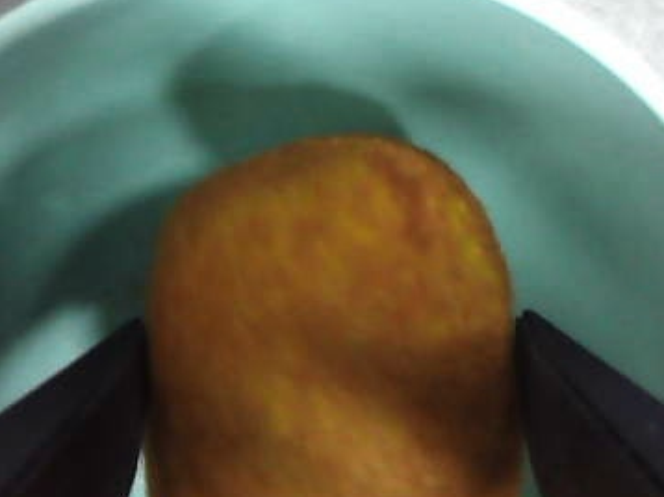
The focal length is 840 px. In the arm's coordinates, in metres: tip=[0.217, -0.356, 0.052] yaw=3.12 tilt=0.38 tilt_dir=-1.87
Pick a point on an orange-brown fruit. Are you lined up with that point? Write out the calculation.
Orange-brown fruit: pixel (332, 342)
Where the gripper would land: (343, 340)
Error right in the picture ~ -0.004 m
Error up in the picture ~ 0.006 m
Picture right, in the arm's axes = (cos(yaw), sin(yaw)) = (cos(3.12), sin(3.12)) = (-1.000, 0.022)
Picture up, in the arm's axes = (-sin(yaw), cos(yaw)) = (-0.022, -1.000)
Move = error right * picture right + error up * picture up = -0.004 * (-1.000, 0.022) + 0.006 * (-0.022, -1.000) = (0.004, -0.006) m
Goal = tip + move = (0.217, -0.356) + (0.004, -0.006) = (0.221, -0.362) m
Length of the move = sqrt(0.004**2 + (-0.006)**2) = 0.007 m
Lined up (within 0.02 m)? 0.007 < 0.02, so yes
